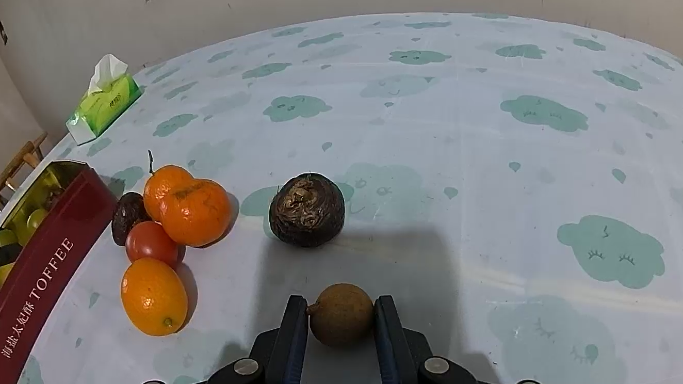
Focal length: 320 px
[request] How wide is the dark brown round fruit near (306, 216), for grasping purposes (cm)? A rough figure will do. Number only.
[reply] 4
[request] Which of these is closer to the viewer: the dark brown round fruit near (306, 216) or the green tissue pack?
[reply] dark brown round fruit
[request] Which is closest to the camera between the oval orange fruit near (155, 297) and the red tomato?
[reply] oval orange fruit
